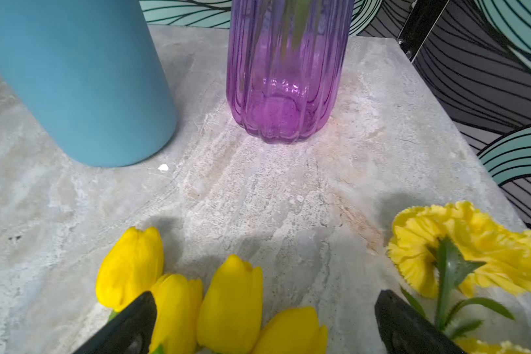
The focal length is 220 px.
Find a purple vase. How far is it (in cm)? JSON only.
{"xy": [289, 25], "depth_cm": 15.4}
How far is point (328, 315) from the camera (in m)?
0.147
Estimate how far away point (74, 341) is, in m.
0.128
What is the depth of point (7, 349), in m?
0.124
